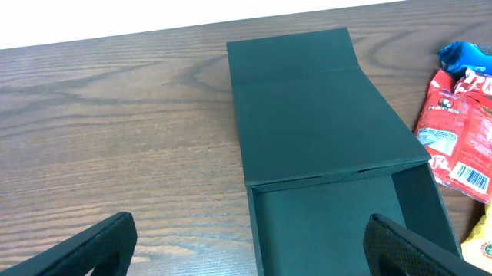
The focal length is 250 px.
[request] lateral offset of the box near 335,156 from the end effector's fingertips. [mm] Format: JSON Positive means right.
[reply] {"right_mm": 96}
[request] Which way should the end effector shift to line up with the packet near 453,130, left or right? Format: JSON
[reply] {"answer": "right"}
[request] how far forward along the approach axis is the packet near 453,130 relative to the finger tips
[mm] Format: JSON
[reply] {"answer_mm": 227}
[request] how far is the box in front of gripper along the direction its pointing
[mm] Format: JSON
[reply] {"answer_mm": 165}
